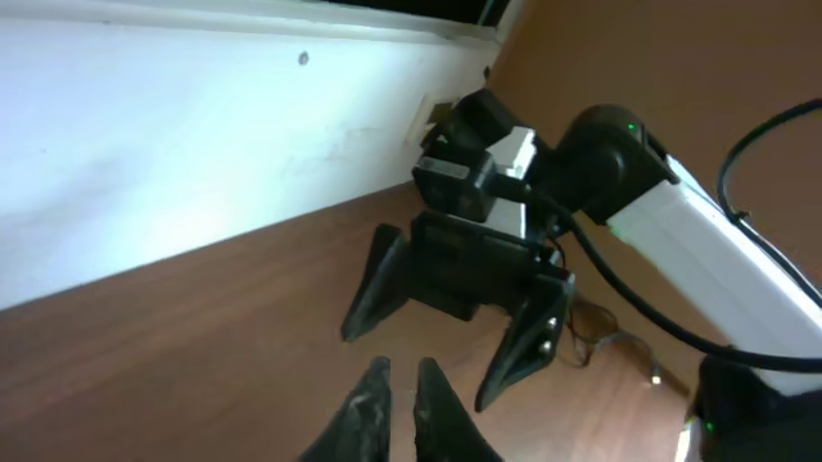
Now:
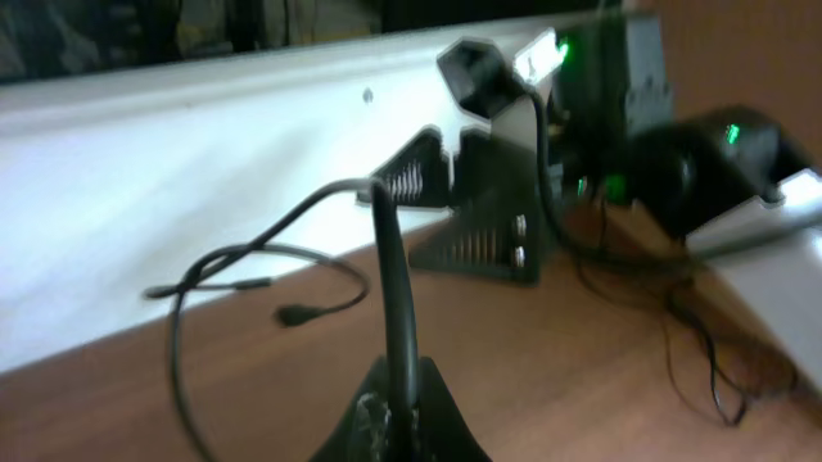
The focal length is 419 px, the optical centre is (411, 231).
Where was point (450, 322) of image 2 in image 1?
hidden
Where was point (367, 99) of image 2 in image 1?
[302, 62]
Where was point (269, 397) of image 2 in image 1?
[176, 391]
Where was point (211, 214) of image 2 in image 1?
[101, 170]
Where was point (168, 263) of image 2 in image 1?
[26, 232]
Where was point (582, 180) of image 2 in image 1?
moved
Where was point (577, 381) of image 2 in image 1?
[478, 344]
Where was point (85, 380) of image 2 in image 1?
out of view
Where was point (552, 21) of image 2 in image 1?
[452, 25]
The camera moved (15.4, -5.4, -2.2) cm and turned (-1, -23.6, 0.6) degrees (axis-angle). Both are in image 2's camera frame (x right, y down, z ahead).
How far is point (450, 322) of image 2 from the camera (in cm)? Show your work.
Match in image 1: hidden, so can't triangulate
Estimated depth ≈ 74.7 cm
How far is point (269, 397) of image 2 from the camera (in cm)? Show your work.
Match in image 1: (176, 391)
Lens distortion: small
Corrected for the turn = (176, 391) rotated by (1, 23.6, -0.6) degrees = (371, 365)
Disparity in x = 371 − 269 = 102 px
Pixels from centre = 371 − 411 = -40 px
Depth = (focal length × move right − pixels from centre × move ahead) / disparity = (419 × 15.4 − (-40) × (-2.2)) / 102 = (6452.6 − 88) / 102 = 6364.6 / 102 = 62.4 cm
